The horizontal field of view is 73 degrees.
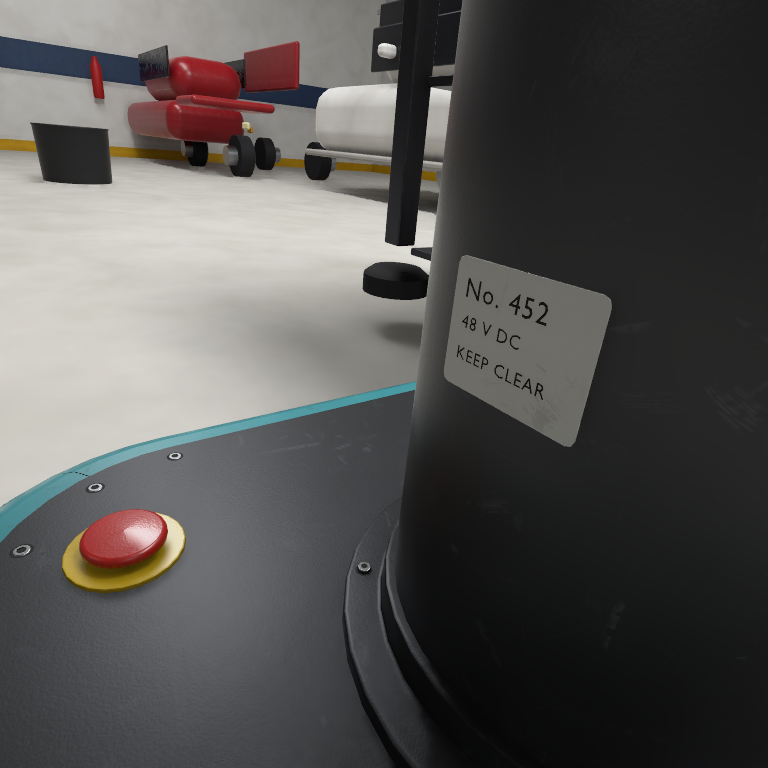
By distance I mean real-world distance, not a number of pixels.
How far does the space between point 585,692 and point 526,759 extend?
33mm

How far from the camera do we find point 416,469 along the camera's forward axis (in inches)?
6.45

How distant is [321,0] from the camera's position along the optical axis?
7417 mm

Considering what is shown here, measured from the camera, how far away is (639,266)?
91mm

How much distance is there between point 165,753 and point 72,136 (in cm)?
397.8

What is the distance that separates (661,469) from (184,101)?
227.37 inches

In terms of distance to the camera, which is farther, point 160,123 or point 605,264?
point 160,123

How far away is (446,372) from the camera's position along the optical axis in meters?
0.132

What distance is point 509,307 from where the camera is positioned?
112 millimetres

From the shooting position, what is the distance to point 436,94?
3293 mm

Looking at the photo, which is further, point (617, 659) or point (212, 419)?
point (212, 419)

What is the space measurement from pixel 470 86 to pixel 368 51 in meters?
9.502

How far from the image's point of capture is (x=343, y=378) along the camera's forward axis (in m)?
0.896

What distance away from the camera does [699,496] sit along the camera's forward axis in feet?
0.320

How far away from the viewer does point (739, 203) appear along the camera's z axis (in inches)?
3.16

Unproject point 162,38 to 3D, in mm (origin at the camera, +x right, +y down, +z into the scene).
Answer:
(-2794, -4358, 6507)

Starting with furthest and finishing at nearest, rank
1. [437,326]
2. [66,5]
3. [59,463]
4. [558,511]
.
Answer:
[66,5] > [59,463] > [437,326] > [558,511]

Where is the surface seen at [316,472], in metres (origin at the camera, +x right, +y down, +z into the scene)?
(-0.038, 0.049, 0.288)

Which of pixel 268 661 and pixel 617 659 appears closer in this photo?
pixel 617 659

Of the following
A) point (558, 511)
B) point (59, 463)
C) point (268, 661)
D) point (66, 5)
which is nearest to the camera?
point (558, 511)

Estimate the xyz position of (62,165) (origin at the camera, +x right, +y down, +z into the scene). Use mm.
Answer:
(-2048, -1392, 3286)

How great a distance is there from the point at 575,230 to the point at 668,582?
0.074 metres

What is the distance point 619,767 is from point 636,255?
0.408 feet
